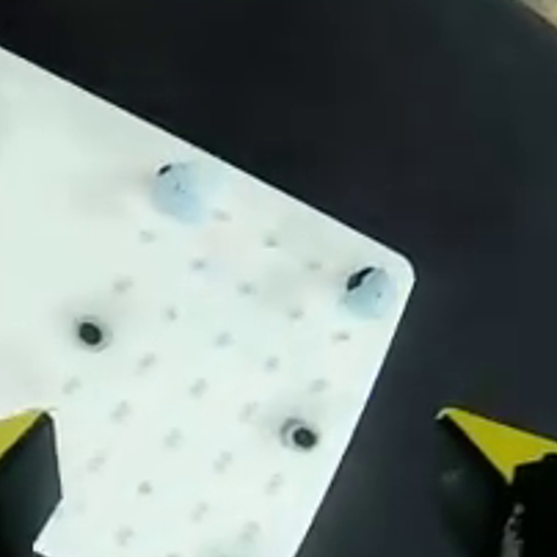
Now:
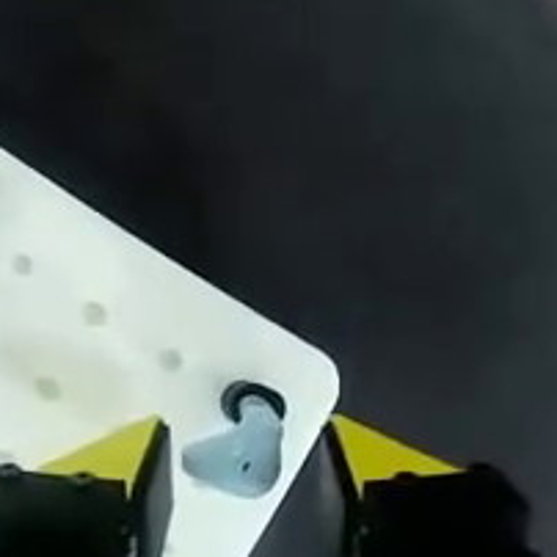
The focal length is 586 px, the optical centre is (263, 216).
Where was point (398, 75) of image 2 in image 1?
[425, 88]
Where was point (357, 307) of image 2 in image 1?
[418, 231]
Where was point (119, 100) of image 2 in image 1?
[262, 117]
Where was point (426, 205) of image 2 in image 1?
[452, 167]
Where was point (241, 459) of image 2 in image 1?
[376, 294]
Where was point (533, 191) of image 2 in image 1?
[521, 154]
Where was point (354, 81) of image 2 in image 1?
[399, 94]
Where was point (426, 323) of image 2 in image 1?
[461, 240]
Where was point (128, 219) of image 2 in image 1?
[279, 187]
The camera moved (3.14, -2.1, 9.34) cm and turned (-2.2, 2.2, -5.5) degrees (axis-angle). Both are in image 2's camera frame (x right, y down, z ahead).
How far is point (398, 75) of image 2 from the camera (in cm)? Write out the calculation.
Match in image 1: (425, 88)
Lens distortion: too large to triangulate
Estimated depth: about 16.9 cm
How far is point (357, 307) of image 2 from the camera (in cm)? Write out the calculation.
Match in image 1: (418, 231)
Lens distortion: small
Corrected for the turn = (418, 231) rotated by (2.2, -2.2, 5.5) degrees = (393, 222)
Parallax in y = 222 - 307 = -85 px
Pixels from centre = 222 - 216 = 6 px
Depth = (focal length * move down - pixels from centre * move ahead) / parallax = (586 * (-2.1) - 6 * 9.34) / (-85) = (-1230.6 - 56.04) / (-85) = -1286.64 / (-85) = 15.1 cm
